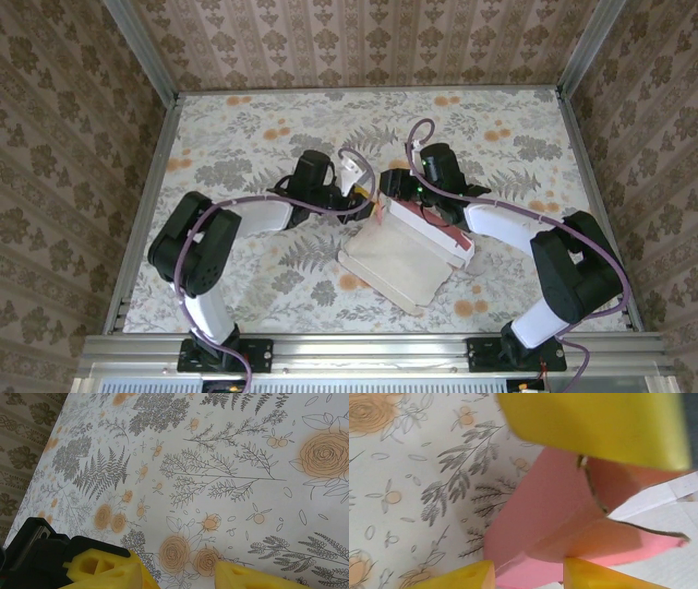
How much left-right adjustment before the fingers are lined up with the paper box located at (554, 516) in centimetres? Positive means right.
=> +0.8
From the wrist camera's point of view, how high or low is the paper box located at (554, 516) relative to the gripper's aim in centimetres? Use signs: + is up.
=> +2.4
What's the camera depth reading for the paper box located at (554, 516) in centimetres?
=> 8.3
